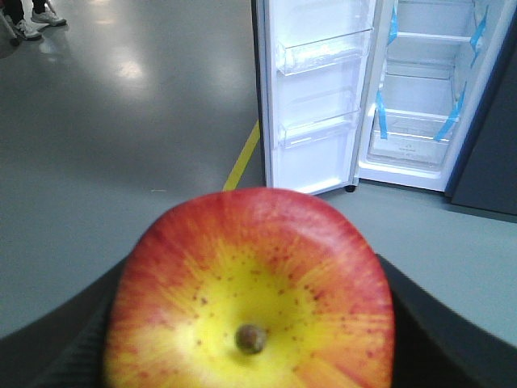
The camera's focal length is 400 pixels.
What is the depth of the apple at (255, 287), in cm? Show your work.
Real size ≈ 5.9 cm
Edges: (119, 287), (388, 287)
Apparent size = 388 - 119 = 269 px
Distance = focal length * real size / apparent size = 400 * 5.9 / 269 = 8.8 cm
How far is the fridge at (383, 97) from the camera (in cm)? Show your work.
Real size ≈ 74.7 cm
Edges: (258, 97), (481, 97)
Apparent size = 481 - 258 = 223 px
Distance = focal length * real size / apparent size = 400 * 74.7 / 223 = 134.0 cm
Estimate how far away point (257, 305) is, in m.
0.087
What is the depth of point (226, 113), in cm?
218.1
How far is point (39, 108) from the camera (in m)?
2.340
